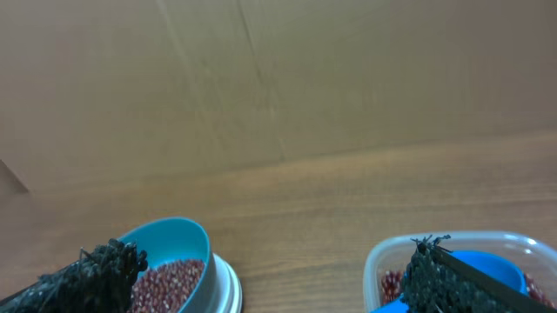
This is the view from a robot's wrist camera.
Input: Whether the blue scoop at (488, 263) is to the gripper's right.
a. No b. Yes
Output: b. Yes
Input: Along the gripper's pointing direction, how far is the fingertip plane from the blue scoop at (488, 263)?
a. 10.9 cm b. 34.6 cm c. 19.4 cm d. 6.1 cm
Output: a. 10.9 cm
